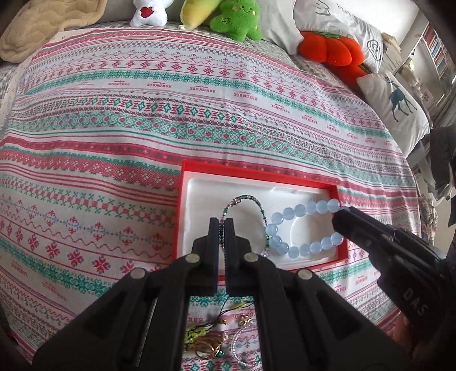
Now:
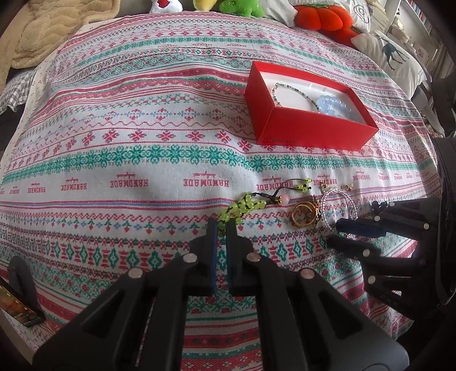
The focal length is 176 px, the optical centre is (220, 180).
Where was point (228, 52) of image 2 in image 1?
[179, 108]
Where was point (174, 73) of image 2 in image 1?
[101, 146]
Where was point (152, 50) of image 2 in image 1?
[90, 99]
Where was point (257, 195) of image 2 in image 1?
hidden
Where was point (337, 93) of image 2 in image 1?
[312, 195]
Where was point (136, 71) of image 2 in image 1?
[69, 131]
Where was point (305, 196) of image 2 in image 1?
[215, 332]
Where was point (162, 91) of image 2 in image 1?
[78, 184]
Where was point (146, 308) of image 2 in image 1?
on the gripper
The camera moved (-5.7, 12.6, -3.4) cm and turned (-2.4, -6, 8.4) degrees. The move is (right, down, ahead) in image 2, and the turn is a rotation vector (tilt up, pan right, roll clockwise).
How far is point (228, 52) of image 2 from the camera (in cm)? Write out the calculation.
In image 1: (179, 108)
Lens distortion: too large to triangulate
Estimated depth ≈ 24.2 cm
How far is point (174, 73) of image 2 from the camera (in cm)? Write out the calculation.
In image 1: (101, 146)
Lens distortion: too large to triangulate
Estimated depth ≈ 21.2 cm
